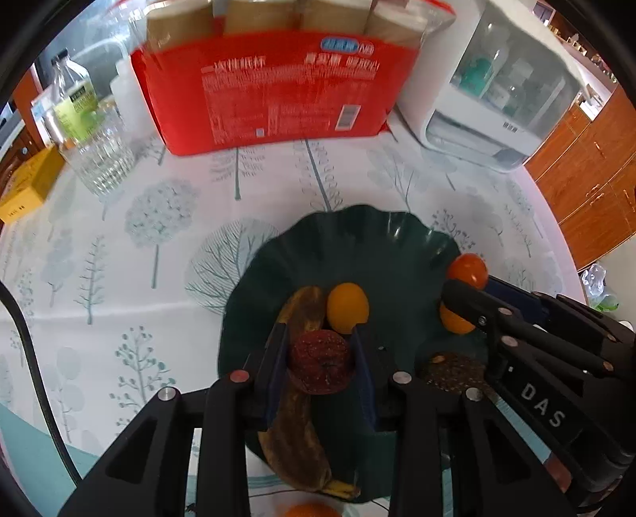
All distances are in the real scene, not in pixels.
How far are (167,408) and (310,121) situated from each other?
0.28m

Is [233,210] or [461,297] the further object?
[233,210]

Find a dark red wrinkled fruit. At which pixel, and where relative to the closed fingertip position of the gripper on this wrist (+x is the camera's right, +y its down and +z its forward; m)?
(321,362), offset (0.002, 0.004, -0.034)

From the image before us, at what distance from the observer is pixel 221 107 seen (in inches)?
7.21

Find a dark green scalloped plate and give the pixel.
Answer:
(358,243)

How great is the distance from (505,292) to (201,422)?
0.568ft

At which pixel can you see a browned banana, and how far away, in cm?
(294, 434), 11.7 cm

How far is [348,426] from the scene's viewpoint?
0.15 m

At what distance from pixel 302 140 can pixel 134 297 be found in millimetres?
248

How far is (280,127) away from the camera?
0.765ft

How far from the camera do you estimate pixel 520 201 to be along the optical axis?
308 mm

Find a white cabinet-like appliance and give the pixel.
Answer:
(497, 100)

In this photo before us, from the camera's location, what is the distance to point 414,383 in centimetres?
6.9

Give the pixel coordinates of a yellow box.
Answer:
(24, 191)

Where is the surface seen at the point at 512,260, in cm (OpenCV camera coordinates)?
(26.0, -1.2, 24.9)

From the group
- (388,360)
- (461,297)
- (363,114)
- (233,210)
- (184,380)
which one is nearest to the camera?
(388,360)

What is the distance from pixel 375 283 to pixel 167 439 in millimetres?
180

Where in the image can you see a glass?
[99,159]

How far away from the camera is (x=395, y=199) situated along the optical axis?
0.25 m

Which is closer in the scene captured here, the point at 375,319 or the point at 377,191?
the point at 375,319

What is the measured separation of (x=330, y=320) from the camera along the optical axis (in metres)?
0.16

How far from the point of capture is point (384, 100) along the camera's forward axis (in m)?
0.22

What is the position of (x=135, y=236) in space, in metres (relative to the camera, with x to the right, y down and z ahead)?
(-0.178, -0.033, 0.190)
